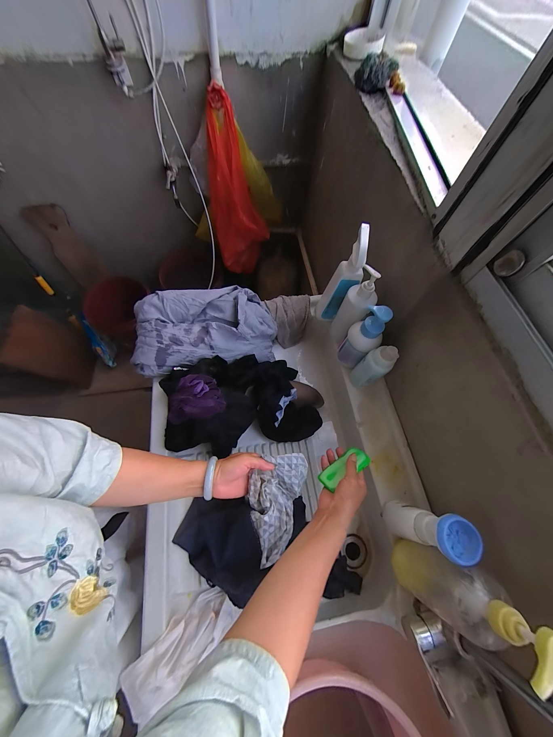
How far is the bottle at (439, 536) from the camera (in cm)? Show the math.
Edge pixels: (383, 506), (483, 552)
Actual span ≈ 19.6 cm
Apparent span = √((483 − 383)² + (552 − 506)²) = 110 px
Focal length ≈ 240 px
Depth = focal length × actual span ÷ apparent span = 240 × 19.6 ÷ 110 = 42.8 cm
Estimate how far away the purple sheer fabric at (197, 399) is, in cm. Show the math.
Edge pixels: (168, 401), (225, 401)
Actual span ≈ 12.1 cm
Apparent span = 225 − 168 = 57 px
Depth = focal length × actual span ÷ apparent span = 240 × 12.1 ÷ 57 = 50.9 cm
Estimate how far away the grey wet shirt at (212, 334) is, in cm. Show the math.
Edge pixels: (134, 348), (277, 327)
Actual span ≈ 37.3 cm
Apparent span = √((277 − 134)² + (348 − 327)²) = 145 px
Depth = focal length × actual span ÷ apparent span = 240 × 37.3 ÷ 145 = 61.7 cm
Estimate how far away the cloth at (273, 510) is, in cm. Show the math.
Edge pixels: (286, 454), (260, 569)
Actual span ≈ 21.3 cm
Apparent span = √((286 − 260)² + (569 − 454)²) = 118 px
Depth = focal length × actual span ÷ apparent span = 240 × 21.3 ÷ 118 = 43.3 cm
